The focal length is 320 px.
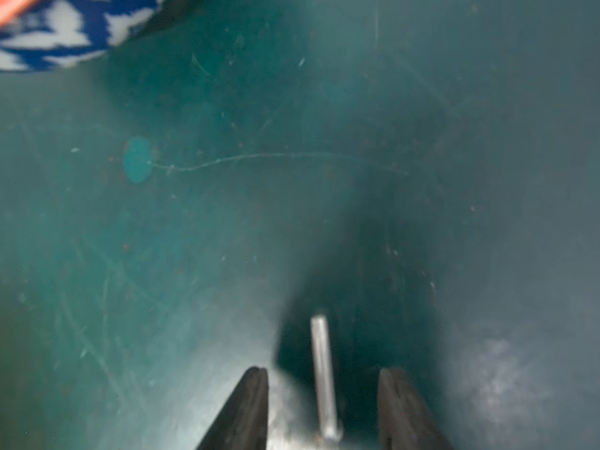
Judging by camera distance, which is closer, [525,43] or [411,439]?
[411,439]

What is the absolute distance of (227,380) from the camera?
0.370ft

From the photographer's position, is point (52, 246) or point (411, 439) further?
point (52, 246)

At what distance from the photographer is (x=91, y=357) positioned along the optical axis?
0.12 meters

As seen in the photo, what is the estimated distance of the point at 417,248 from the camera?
0.327 ft

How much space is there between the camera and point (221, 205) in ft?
0.37

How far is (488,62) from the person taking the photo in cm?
9.4

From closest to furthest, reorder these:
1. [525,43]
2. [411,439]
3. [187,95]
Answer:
[411,439] < [525,43] < [187,95]

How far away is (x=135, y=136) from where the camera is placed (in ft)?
0.39

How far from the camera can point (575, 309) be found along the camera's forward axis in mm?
92

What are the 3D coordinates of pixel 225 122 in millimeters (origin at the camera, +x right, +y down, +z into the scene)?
(-25, -33, 111)

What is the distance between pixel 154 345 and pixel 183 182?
5.4cm

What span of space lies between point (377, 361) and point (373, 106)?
0.248 ft

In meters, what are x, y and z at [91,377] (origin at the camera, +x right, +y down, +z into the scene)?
(-0.075, 0.051, 0.123)

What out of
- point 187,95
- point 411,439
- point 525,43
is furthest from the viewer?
point 187,95

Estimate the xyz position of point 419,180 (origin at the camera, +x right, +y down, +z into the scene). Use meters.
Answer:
(0.038, -0.013, 0.099)

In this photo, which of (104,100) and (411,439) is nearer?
(411,439)

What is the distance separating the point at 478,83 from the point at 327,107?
0.05 m

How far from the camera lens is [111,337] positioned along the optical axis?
0.396ft

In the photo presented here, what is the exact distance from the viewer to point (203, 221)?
0.11m

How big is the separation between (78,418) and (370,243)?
12.0 centimetres

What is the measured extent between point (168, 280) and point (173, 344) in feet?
0.07

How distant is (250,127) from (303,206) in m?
0.03
